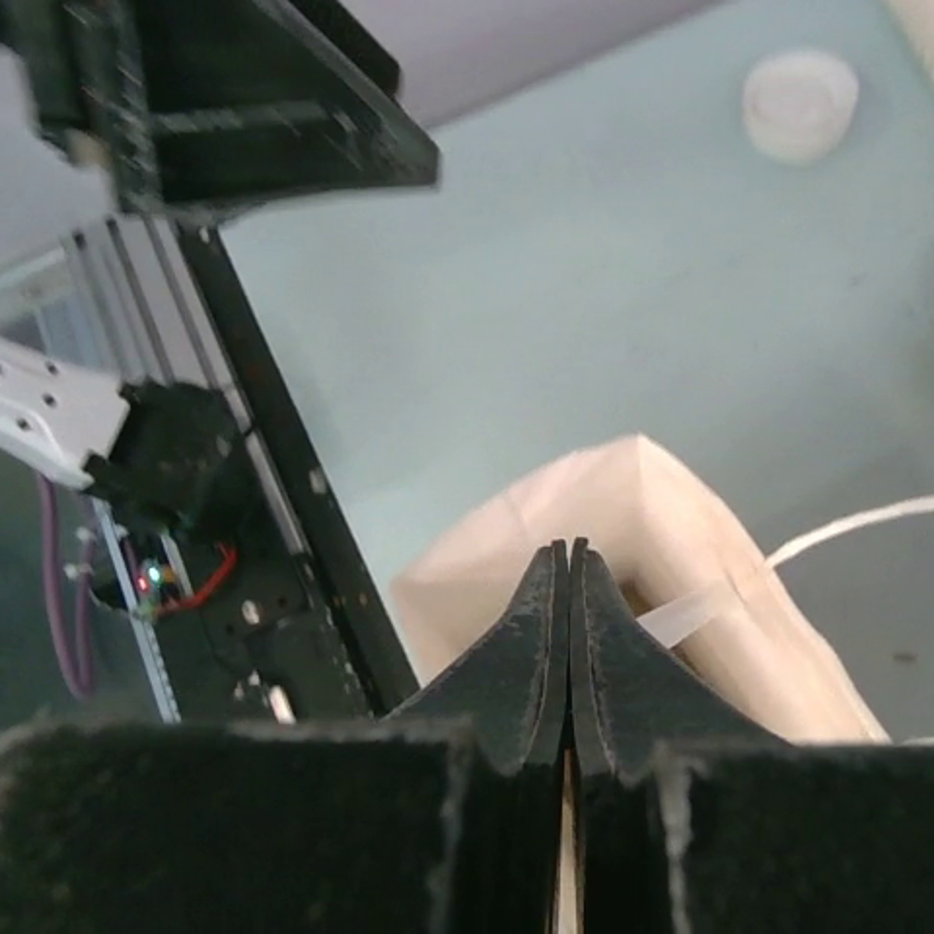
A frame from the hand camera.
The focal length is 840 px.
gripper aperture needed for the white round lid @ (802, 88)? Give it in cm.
8.9 centimeters
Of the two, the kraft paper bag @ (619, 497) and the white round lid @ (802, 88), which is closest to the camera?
The kraft paper bag
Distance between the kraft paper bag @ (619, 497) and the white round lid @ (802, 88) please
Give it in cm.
50.4 centimeters
